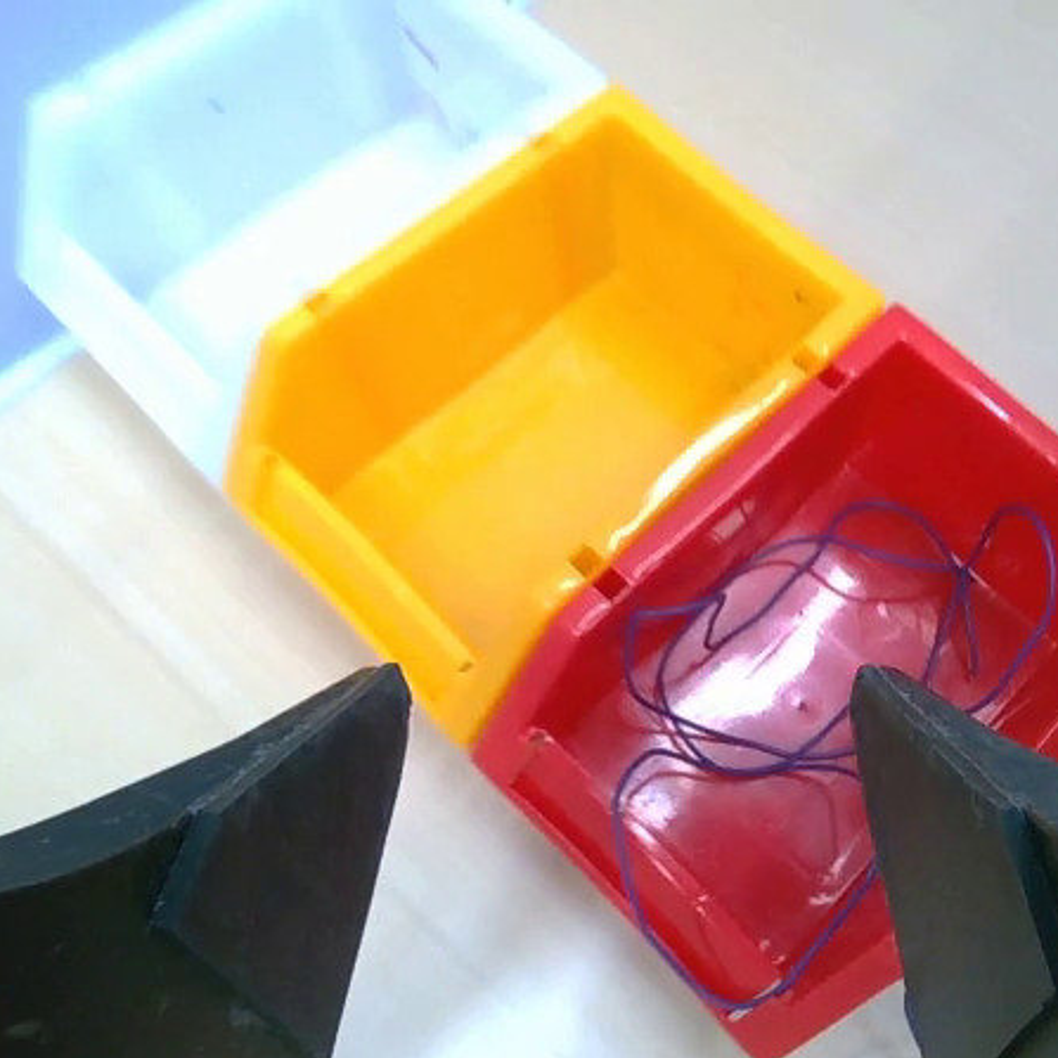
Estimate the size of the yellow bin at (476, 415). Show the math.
Physical size ~ 17.6 cm
Edges: (322, 586), (716, 171)
Size in pixels = sqrt((716 - 322)**2 + (586 - 171)**2) = 572 px
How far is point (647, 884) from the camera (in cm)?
25.0
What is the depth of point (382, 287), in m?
0.276
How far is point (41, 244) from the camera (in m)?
0.313
